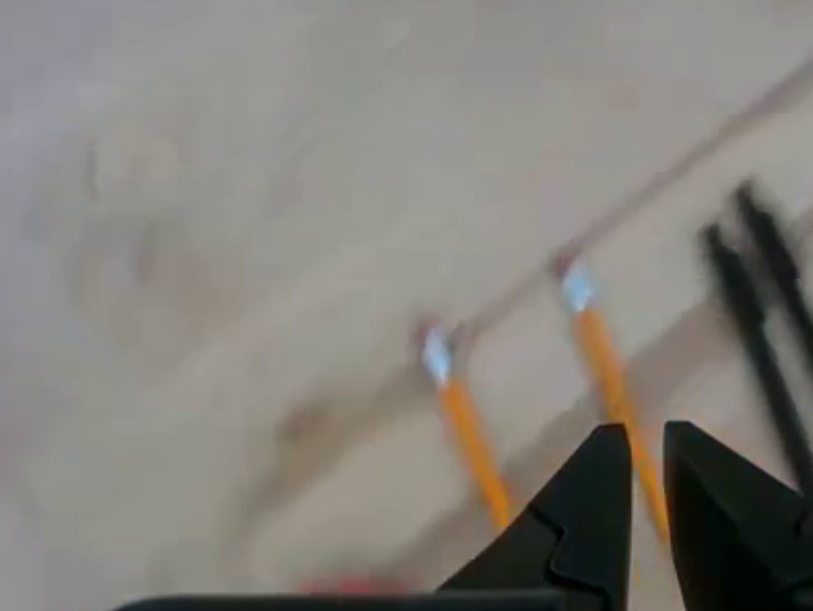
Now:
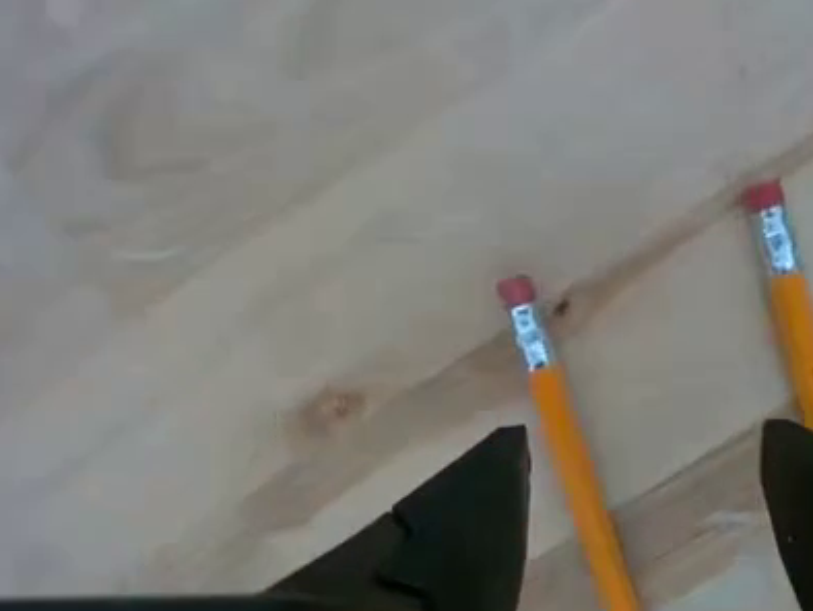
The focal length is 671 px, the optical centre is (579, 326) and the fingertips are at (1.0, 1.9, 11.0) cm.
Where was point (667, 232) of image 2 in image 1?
[515, 286]
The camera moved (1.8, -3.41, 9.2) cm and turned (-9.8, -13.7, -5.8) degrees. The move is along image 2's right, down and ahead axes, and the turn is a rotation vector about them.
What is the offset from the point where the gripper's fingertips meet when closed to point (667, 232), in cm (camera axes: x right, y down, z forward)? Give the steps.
Match in image 1: (515, 286)
Lens distortion: small
With the camera's turn undone = (515, 286) rotated by (9.8, 13.7, 5.8) degrees = (687, 169)
Shift in y = 169 - 232 = -63 px
Pixels from centre = 169 - 326 = -157 px
Depth = (focal length * move down - pixels from centre * move ahead) / shift = (671 * (-3.41) - (-157) * 9.2) / (-63) = (-2288.11 - (-1444.4)) / (-63) = -843.71 / (-63) = 13.4 cm
Right of the camera = (x - centre x) * depth / focal length = (667 - 579) * 13.4 / 671 = 1.8 cm
Down from the camera = (y - centre y) * depth / focal length = (232 - 326) * 13.4 / 671 = -1.9 cm
Offset = (right, down, depth) - fingertips = (1.8, -1.9, 13.4) - (1.0, 1.9, 11.0) = (0.8, -3.8, 2.4) cm
Between the fingers? no
